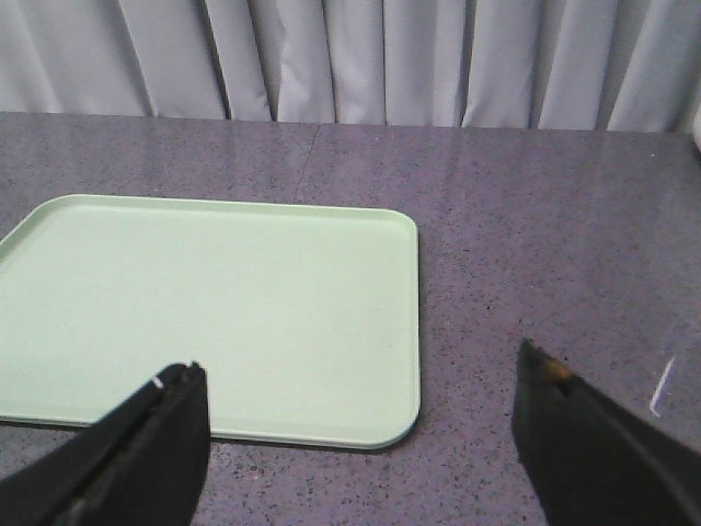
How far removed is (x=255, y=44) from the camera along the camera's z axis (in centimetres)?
70.7

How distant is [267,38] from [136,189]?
26.4cm

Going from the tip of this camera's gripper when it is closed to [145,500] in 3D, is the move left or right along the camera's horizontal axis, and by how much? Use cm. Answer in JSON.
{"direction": "left", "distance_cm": 3.5}

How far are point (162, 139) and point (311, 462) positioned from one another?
1.677ft

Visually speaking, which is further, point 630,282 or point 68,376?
point 630,282

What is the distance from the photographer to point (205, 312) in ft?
1.42

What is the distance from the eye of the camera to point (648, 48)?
2.104ft

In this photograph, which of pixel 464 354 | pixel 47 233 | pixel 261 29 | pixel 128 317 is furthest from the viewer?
pixel 261 29

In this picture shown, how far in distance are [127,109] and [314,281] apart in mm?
473

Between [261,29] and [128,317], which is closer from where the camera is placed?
[128,317]

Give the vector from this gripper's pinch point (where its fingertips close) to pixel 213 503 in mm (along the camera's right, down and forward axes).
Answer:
(-80, 113, 195)

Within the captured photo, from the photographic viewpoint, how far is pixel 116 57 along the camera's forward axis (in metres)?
0.72

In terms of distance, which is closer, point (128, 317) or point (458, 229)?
point (128, 317)

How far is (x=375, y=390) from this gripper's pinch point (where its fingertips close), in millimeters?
263

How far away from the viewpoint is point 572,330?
0.42 m

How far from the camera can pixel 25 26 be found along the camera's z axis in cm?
71.1

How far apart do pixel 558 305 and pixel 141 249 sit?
14.48 inches

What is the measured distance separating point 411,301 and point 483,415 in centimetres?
11.3

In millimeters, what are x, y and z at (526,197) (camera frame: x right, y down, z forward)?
(192, -56, 579)

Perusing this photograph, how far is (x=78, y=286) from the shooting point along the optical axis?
0.46 m

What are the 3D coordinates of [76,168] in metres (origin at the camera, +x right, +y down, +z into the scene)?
(-0.321, -0.097, 0.644)

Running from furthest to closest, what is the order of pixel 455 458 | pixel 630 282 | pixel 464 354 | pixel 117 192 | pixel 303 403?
pixel 117 192 → pixel 630 282 → pixel 464 354 → pixel 303 403 → pixel 455 458

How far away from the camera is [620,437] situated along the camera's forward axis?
3.10 inches

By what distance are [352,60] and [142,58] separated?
0.28 metres

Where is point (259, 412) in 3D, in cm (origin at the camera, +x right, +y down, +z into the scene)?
(-5.8, 10.7, 35.7)

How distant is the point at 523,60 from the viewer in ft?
2.19

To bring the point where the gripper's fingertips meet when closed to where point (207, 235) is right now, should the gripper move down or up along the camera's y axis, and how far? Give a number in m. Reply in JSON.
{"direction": "up", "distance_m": 0.047}
